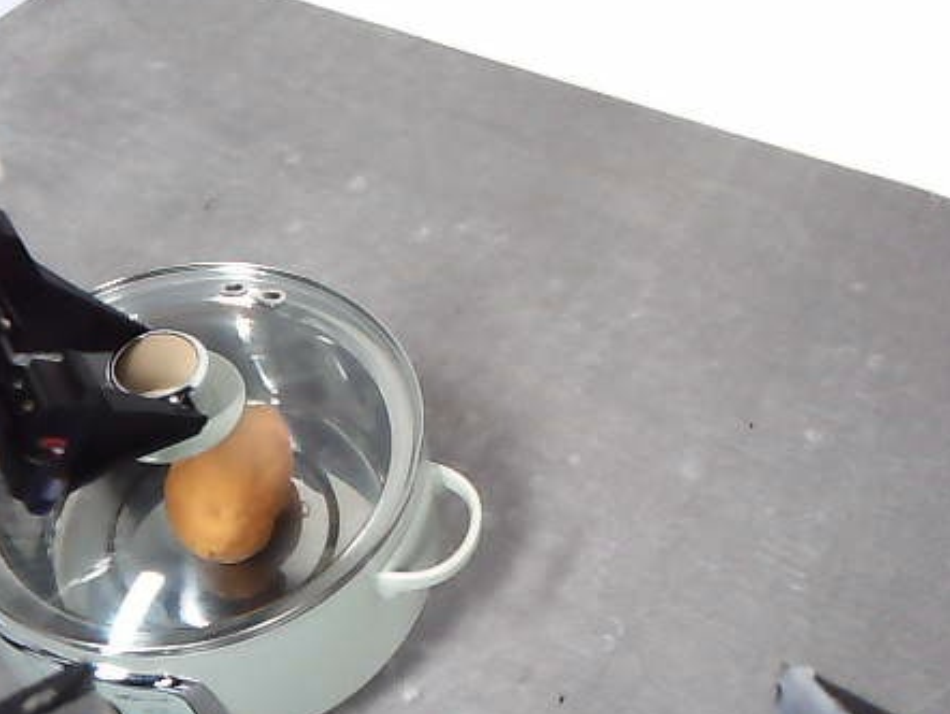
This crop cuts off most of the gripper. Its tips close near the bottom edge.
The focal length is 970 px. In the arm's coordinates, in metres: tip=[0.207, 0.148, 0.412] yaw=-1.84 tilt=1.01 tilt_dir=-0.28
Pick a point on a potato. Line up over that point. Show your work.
Potato: at (235, 489)
Spot straight below the gripper: below the picture
Error right in the picture ≈ -0.105 m
Error up in the picture ≈ 0.252 m
Picture right, in the arm's axes = (cos(yaw), sin(yaw)) = (cos(-1.84), sin(-1.84)) = (-0.266, -0.964)
Picture up, in the arm's axes = (-sin(yaw), cos(yaw)) = (0.964, -0.266)
Move = error right · picture right + error up · picture up = -0.105 · (-0.266, -0.964) + 0.252 · (0.964, -0.266) = (0.271, 0.034) m
Goal = tip + move = (0.207, 0.148) + (0.271, 0.034) = (0.478, 0.182) m
Distance to move = √(0.271² + 0.034²) = 0.273 m
Lined up already (within 0.02 m)? 0.273 ≥ 0.02, so no
